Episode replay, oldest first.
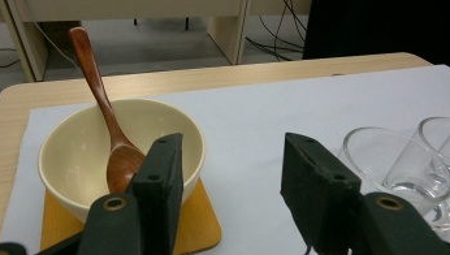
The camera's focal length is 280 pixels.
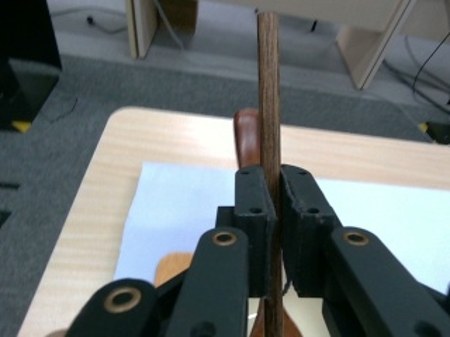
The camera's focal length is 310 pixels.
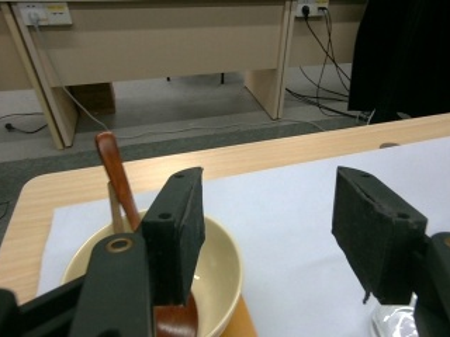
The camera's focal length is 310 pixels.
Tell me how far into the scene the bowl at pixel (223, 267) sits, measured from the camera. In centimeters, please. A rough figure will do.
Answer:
Roughly 24 centimetres from the viewpoint.
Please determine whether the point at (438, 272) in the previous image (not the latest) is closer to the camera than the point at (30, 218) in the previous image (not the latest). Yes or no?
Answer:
yes
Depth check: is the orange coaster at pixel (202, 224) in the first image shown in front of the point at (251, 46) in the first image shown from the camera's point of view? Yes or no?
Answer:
yes
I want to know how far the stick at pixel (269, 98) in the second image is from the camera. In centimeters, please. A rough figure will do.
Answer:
That's 11 centimetres.
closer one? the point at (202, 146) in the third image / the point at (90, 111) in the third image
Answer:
The point at (202, 146) in the third image, I think.
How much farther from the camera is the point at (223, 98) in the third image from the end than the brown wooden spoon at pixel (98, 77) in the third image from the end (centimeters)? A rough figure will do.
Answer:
15 centimetres more distance.
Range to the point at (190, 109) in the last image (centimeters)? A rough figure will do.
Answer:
That's 201 centimetres.
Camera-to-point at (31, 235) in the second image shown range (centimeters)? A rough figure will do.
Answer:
Roughly 91 centimetres.
